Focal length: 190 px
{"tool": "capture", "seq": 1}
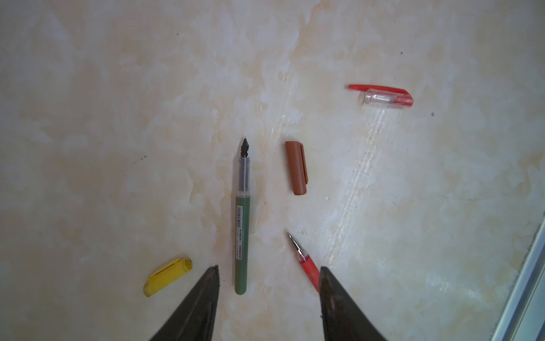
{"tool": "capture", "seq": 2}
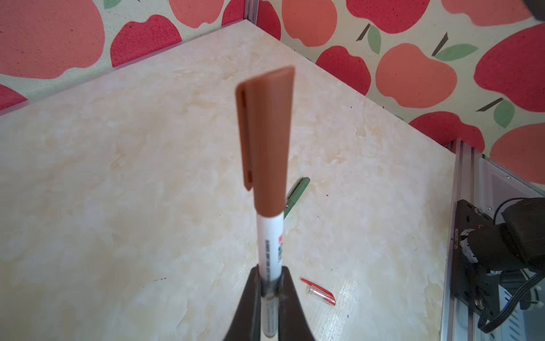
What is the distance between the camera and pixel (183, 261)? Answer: 25.2 centimetres
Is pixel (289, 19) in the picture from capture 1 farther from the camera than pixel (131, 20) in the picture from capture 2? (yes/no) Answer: no
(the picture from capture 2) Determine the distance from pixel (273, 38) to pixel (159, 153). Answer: 48.3 centimetres
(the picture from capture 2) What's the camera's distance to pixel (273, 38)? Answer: 59.0 centimetres
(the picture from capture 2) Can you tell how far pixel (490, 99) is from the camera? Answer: 44.5 centimetres
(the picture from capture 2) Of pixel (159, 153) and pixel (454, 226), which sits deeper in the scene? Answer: pixel (454, 226)
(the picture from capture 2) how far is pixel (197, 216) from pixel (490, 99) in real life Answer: 68.2 centimetres
